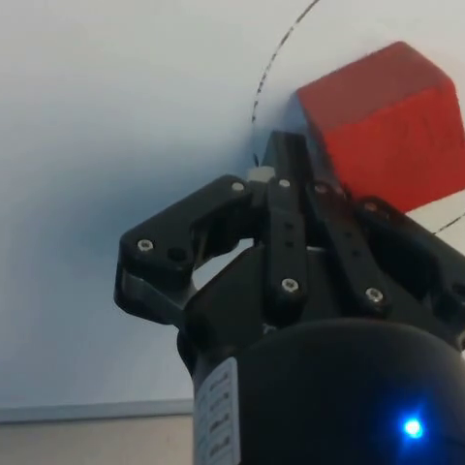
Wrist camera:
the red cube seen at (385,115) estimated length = 65 mm.
